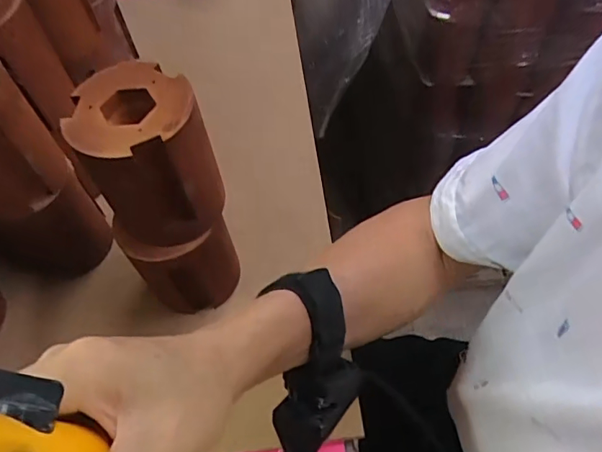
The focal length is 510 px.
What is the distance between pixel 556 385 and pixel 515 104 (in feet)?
1.933

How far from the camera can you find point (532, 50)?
67.5 centimetres

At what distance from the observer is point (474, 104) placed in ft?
2.411

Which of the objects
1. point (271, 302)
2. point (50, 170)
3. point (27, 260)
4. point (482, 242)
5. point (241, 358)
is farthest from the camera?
point (27, 260)

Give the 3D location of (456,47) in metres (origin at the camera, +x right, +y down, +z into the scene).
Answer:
(0.205, -0.235, 0.669)

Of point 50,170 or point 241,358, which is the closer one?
point 241,358

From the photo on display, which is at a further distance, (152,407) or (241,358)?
(241,358)

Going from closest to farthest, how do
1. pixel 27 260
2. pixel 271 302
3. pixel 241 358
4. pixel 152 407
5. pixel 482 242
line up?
pixel 152 407
pixel 241 358
pixel 271 302
pixel 482 242
pixel 27 260

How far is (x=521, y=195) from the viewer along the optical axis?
297 mm

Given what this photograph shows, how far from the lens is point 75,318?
0.498m

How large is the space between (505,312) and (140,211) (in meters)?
0.255

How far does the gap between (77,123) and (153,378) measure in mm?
168

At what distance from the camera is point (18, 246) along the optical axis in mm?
415

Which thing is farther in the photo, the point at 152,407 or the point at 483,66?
the point at 483,66

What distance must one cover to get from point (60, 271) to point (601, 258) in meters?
0.423

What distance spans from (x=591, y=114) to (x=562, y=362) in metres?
0.132

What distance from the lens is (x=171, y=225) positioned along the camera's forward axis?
34.6cm

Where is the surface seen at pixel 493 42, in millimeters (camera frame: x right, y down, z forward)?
(246, -234, 648)

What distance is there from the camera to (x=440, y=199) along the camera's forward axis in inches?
13.89

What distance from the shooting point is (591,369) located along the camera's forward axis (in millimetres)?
247

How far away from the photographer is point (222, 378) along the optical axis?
0.226 metres

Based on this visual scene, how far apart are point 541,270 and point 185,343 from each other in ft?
0.694

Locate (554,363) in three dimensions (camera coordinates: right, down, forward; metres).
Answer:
(0.139, 0.075, 0.278)
